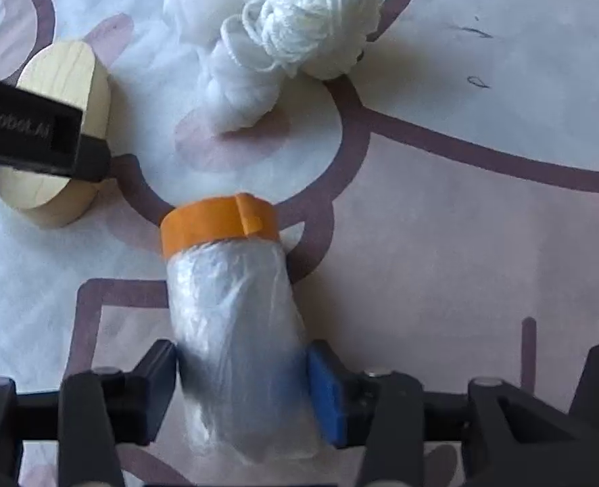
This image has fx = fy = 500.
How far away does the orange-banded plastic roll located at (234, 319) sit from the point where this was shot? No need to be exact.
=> Around 0.12 metres
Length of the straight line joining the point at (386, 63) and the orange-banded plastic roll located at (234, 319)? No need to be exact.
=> Around 0.16 metres
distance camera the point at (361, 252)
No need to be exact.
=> Around 0.20 metres
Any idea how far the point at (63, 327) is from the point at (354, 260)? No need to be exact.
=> Around 0.12 metres
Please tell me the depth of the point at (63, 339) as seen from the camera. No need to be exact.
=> Around 0.19 metres
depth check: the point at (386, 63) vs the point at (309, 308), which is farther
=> The point at (386, 63)
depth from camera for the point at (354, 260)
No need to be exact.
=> Around 0.20 metres
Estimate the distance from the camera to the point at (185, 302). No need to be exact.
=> Around 0.13 metres
